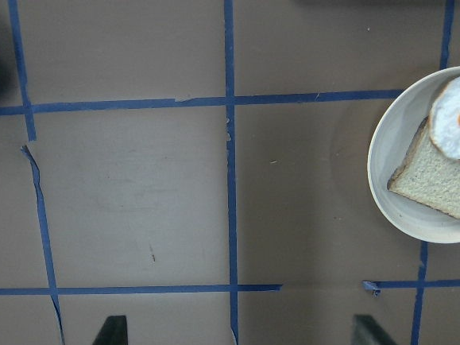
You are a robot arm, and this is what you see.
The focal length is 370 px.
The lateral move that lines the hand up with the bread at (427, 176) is twenty-four centimetres to the right.
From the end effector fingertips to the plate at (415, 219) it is thirty-seven centimetres.
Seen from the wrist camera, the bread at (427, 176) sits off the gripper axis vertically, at five centimetres up.
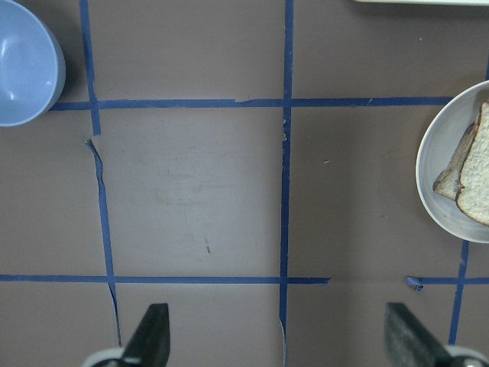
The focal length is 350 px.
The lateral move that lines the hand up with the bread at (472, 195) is twenty-six centimetres to the right.
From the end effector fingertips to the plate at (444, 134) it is thirty-eight centimetres.
